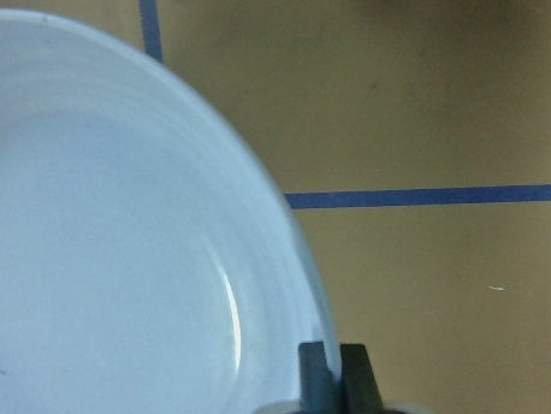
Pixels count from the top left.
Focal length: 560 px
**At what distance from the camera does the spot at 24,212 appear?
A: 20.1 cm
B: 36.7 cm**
A

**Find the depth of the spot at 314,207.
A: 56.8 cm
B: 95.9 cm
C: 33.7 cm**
C

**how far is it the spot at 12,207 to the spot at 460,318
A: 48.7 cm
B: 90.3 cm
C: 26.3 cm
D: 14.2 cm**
C

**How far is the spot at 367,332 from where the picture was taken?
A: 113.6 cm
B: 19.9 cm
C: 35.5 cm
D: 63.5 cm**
C

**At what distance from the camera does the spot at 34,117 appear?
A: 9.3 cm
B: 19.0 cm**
B

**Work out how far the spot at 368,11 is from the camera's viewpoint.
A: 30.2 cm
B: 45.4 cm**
A

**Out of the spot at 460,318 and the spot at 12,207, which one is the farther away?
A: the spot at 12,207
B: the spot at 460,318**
B

